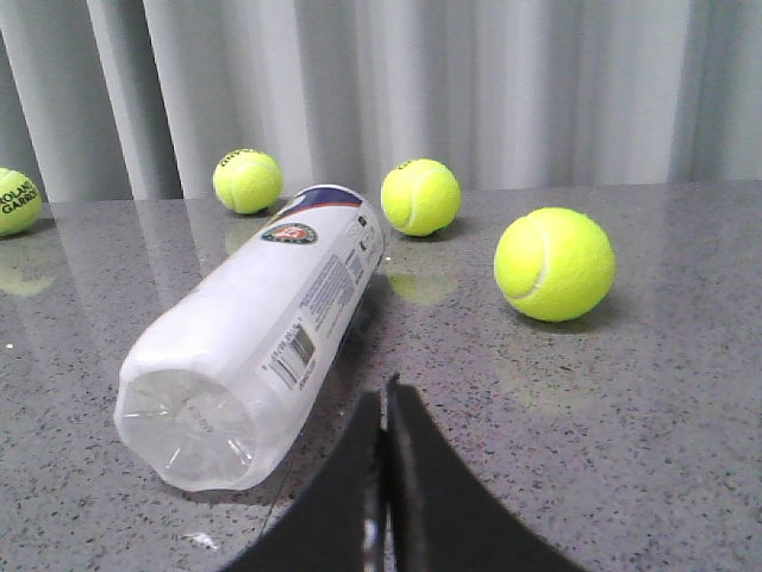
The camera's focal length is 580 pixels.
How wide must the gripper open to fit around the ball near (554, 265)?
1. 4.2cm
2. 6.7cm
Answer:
2.
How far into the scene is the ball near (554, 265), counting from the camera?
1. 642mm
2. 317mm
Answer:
2.
